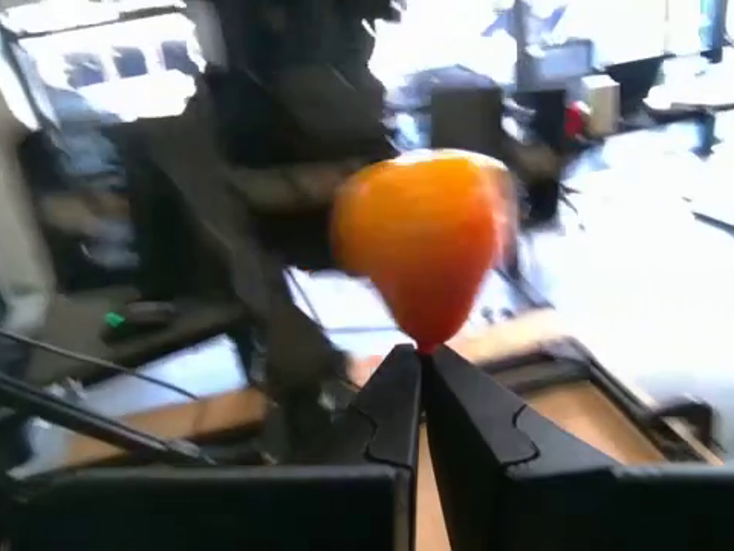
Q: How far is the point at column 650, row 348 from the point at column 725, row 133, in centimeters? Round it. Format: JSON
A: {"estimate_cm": 283}
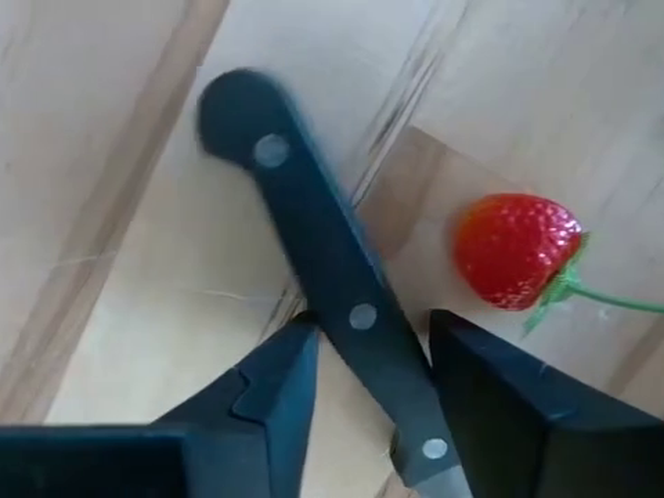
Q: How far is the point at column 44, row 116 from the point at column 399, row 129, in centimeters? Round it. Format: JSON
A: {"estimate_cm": 7}
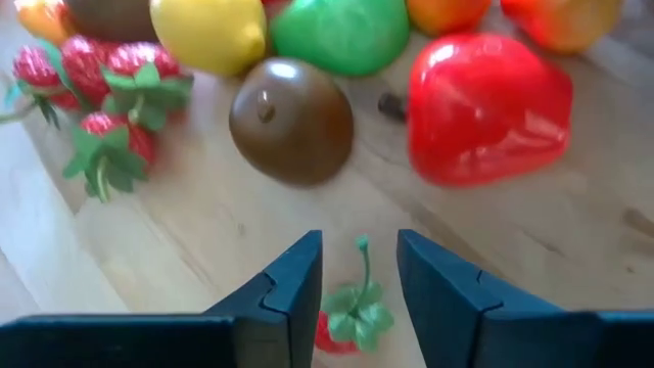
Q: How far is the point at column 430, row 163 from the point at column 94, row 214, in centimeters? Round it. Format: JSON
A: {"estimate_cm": 18}
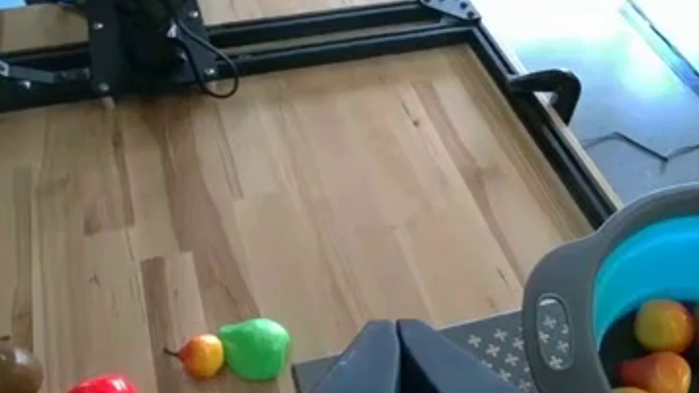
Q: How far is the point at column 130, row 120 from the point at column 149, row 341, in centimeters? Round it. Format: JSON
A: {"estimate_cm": 26}
